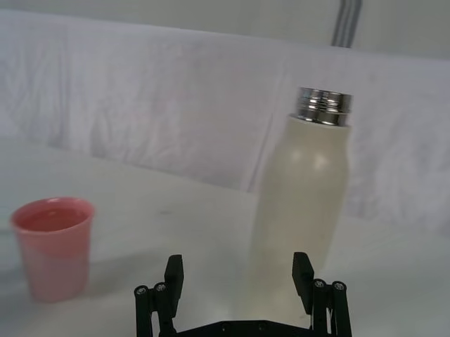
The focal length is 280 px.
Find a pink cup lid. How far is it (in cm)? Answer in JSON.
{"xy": [53, 247], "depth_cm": 23.8}
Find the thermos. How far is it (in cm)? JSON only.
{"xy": [302, 211], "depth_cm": 20.3}
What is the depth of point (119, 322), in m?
0.255
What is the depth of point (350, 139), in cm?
56.4
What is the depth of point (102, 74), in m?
0.660
